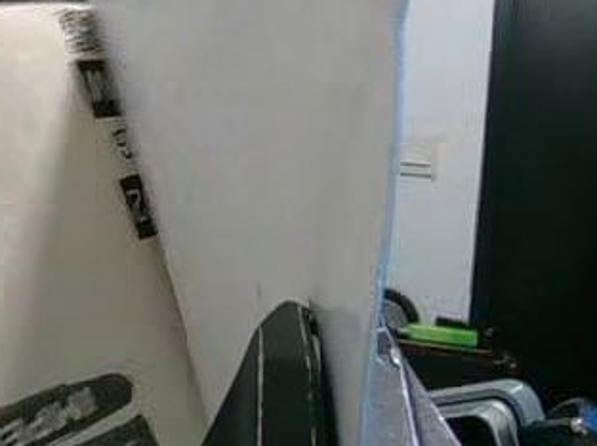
how far pixel (94, 176) from pixel (422, 399)
Report lengths in mm. No need to be exact. About 86mm, straight-line.
Which is the closer of the two, pixel (390, 359) or pixel (187, 241)? Pixel (390, 359) is closest.
Find the depth of pixel (208, 361). Report lengths in mm. No need to be exact. The depth is 133mm.
Pixel (422, 399) and pixel (266, 73): which is further from the camera? Pixel (266, 73), by depth.
Can you tell me which is farther away, pixel (430, 439) or pixel (94, 176)? The farther one is pixel (94, 176).
Estimate the true distance between pixel (266, 73) and pixel (187, 241). Report lengths in mm. No need to be exact. Close to 41mm.
For the log: distance between pixel (208, 361) and pixel (430, 439) in mm? No need to be exact. Approximately 60mm.
